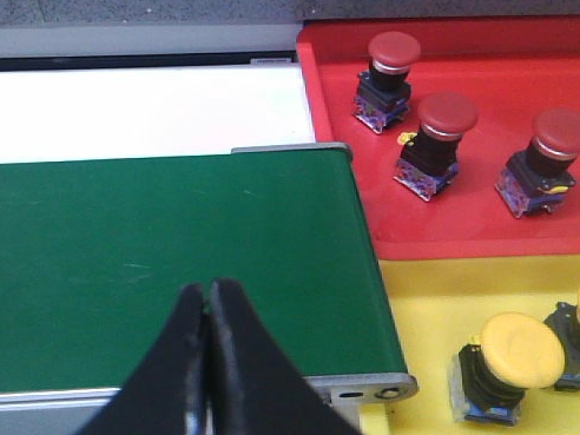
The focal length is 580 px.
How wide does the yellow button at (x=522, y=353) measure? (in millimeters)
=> Something like 37 mm.
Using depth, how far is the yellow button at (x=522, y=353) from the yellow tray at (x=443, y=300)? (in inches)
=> Around 3.9 in.
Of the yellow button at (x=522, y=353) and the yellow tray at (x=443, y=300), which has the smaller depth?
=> Going with the yellow button.
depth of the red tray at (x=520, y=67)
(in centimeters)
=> About 52.4 cm.
